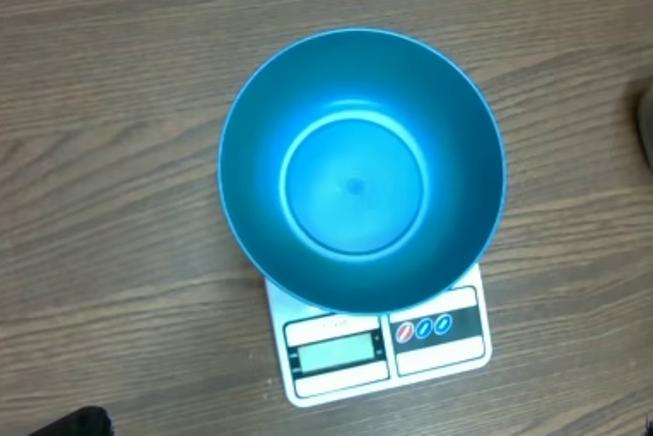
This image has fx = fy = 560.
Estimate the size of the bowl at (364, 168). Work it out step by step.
Physical size ≈ 16.7 cm
Edge pixels: (217, 171), (505, 171)
Apparent size = 505 - 217 = 288 px
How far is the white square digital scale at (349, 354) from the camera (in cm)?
40.4
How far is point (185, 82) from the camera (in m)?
0.41
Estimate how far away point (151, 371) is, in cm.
38.7
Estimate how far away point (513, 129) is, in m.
0.45
